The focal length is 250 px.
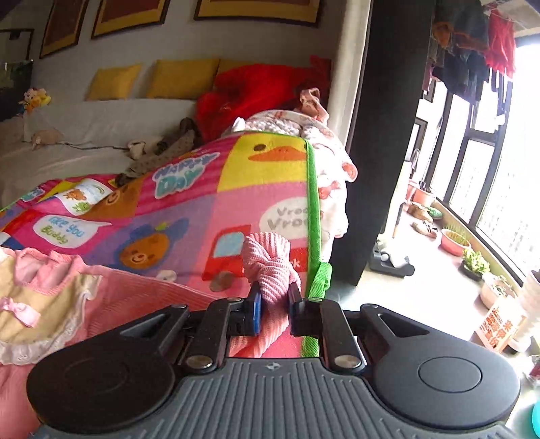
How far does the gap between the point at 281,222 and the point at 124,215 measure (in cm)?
33.0

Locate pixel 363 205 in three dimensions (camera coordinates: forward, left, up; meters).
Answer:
(1.015, -0.379, 0.097)

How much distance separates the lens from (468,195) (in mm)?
2113

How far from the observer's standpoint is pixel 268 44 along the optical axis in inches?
40.02

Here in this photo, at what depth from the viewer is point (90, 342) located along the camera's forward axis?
0.053m

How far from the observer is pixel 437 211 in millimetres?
2451

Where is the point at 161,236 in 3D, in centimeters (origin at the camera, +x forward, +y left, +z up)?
(35.2, 16.8, -1.2)

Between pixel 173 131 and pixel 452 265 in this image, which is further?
pixel 452 265

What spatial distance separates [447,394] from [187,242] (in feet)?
1.048

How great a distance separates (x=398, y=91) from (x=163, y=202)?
877mm

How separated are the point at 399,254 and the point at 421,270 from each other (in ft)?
0.795

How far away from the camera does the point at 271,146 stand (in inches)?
16.52

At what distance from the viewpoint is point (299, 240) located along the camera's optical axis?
257 millimetres

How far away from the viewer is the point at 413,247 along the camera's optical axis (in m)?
1.774

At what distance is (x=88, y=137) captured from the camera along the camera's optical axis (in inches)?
43.60

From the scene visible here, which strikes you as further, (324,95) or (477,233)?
(477,233)

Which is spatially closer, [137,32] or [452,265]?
[137,32]

